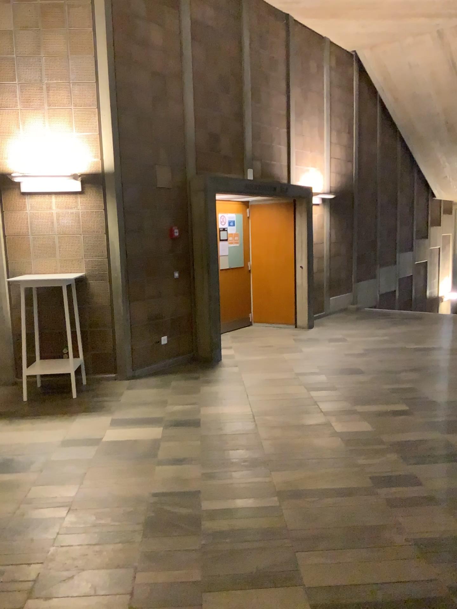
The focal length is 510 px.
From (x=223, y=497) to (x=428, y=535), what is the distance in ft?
3.68

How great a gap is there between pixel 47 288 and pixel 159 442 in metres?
2.10

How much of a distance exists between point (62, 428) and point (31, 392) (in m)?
0.97

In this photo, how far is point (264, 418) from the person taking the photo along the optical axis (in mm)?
4230

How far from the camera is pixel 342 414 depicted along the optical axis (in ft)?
14.0

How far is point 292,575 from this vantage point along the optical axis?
2297 mm

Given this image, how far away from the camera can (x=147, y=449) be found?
3.65 m

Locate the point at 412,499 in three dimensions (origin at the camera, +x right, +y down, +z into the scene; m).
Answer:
(1.05, 1.15, 2.89)

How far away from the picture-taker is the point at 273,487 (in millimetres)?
3080

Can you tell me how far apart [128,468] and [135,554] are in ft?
3.02

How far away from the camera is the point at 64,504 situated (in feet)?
9.61

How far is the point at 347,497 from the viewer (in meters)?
2.94

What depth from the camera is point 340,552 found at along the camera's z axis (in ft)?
8.02

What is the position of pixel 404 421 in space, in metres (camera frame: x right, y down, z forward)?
(1.42, 0.99, 4.05)

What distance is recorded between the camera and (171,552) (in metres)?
2.49

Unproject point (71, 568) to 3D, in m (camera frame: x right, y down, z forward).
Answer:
(-0.73, 1.27, 2.37)
